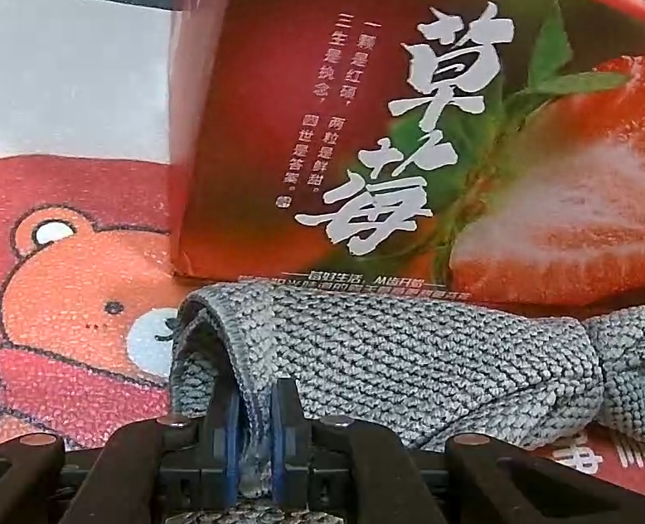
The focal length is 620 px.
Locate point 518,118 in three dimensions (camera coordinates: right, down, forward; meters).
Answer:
(0.057, -0.041, 0.169)

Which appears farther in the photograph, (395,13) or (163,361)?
(163,361)

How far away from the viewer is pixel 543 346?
177 mm

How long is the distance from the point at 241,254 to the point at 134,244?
4.1 cm

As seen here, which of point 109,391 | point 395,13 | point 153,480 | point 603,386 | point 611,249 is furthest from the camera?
point 611,249

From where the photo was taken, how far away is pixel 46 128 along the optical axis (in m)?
0.233

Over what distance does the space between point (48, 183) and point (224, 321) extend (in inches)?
4.45

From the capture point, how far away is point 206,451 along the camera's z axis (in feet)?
0.327

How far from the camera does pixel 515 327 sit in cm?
17.8

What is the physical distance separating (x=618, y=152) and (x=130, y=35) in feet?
0.806

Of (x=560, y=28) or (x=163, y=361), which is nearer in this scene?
(x=560, y=28)

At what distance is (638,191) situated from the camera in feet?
0.658

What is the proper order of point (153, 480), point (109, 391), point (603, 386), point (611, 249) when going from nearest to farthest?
point (153, 480), point (109, 391), point (603, 386), point (611, 249)

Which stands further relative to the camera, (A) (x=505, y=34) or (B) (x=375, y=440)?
(A) (x=505, y=34)

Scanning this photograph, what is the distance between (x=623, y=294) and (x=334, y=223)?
0.478 feet

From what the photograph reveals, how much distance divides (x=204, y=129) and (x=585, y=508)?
0.126 meters

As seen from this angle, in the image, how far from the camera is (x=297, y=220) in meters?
0.186

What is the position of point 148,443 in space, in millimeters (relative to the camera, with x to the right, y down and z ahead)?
(-28, 30, 94)

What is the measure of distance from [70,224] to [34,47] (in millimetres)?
128

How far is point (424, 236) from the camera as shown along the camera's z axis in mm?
200

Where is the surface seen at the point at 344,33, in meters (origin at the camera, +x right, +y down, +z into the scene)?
(0.006, -0.055, 0.142)

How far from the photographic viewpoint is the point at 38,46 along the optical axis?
10.73 inches

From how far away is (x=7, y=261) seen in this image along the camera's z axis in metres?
0.183
